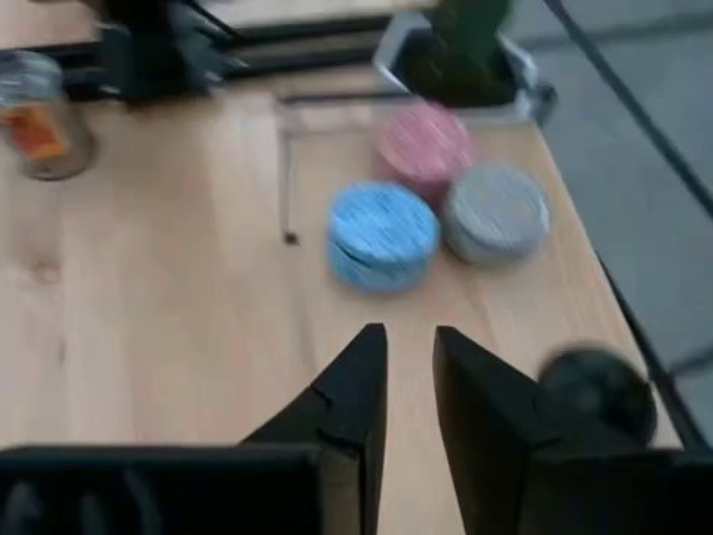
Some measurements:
Q1. The spot at [367, 428] to the spot at [676, 46], how far? Report lengths in inches.
A1. 101.3 inches.

Q2. From the spot at [422, 415], how far is the spot at [649, 177]? Report lengths in inches.
A2. 68.7 inches.

Q3. Between the spot at [585, 100] and the spot at [116, 52], what's the distance? Report lengths in inches.
A3. 69.3 inches.

Q4. Estimate the distance from the camera to the spot at [649, 177]. Report lengths in inches.
A4. 64.7 inches.

Q5. Quick one: the spot at [116, 52] or the spot at [422, 415], which is farther out from the camera?
A5. The spot at [116, 52].

Q6. So is the spot at [676, 46] further from the camera than 60 inches, would you say?
A6. Yes.

Q7. The spot at [367, 428] is how far from the camera? Report lengths in inches.
A7. 2.5 inches.

